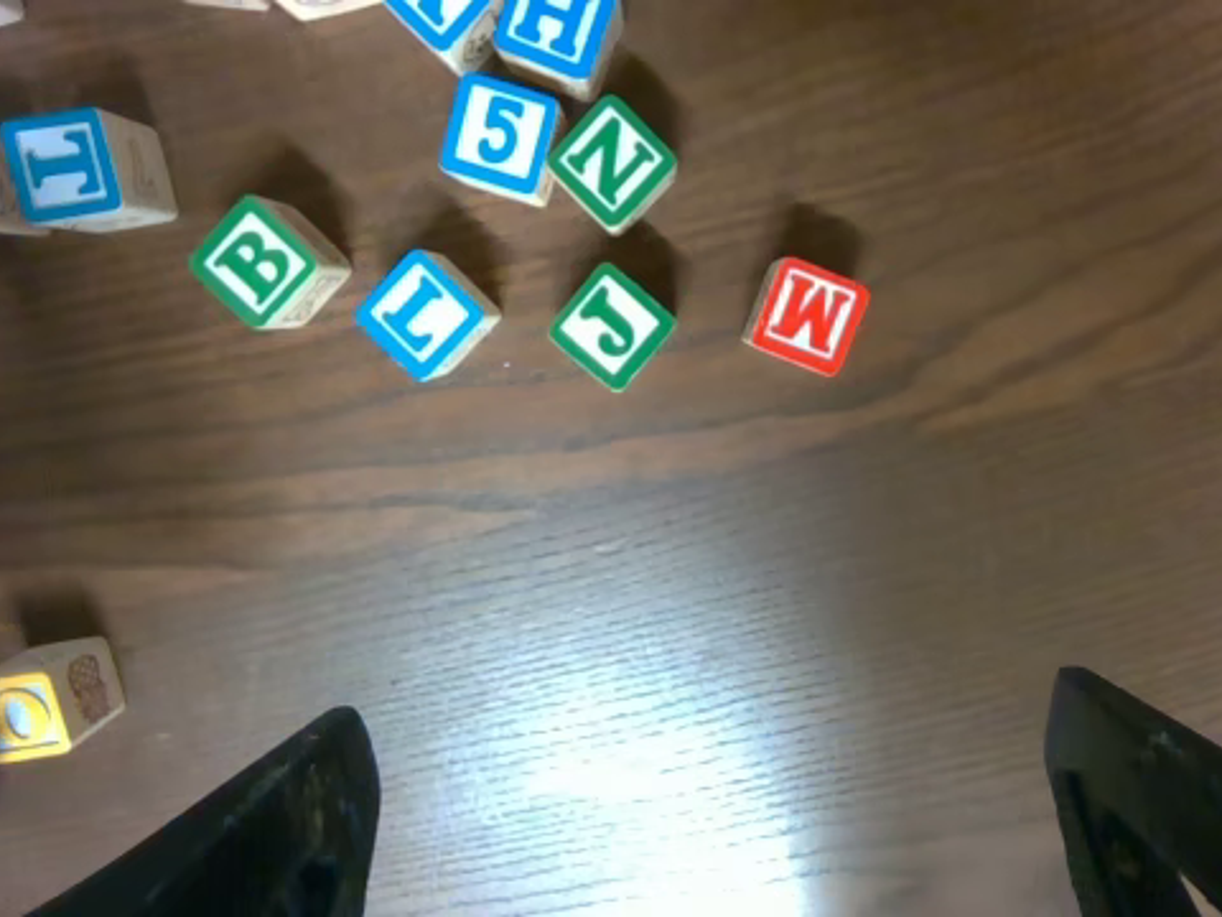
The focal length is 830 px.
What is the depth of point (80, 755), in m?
0.31
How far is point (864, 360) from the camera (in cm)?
29.4
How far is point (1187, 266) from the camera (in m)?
0.29
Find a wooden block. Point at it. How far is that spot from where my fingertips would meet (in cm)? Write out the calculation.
Where the fingertips would meet: at (682, 758), depth ≈ 9.5 cm
Wooden block: at (44, 699), depth ≈ 27.5 cm
Ahead = object depth − fingertip depth = 27.5 − 9.5 = 18.0 cm
Right of the fingertips ≈ -21.5 cm
Down from the fingertips ≈ 4.7 cm
Distance = √(ahead² + right² + down²) = √(18.0² + (-21.5)² + 4.7²) = 28.4 cm
